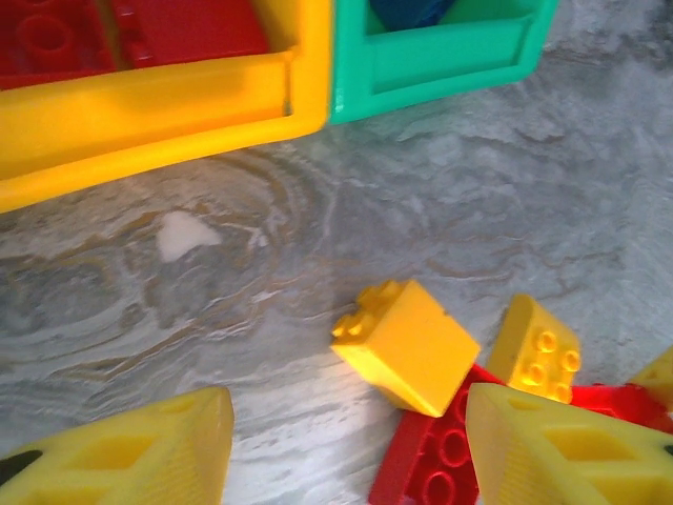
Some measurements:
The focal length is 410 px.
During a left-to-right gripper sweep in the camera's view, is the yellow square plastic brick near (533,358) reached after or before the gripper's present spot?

after

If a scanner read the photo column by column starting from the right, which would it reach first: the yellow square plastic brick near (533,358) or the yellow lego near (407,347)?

the yellow square plastic brick

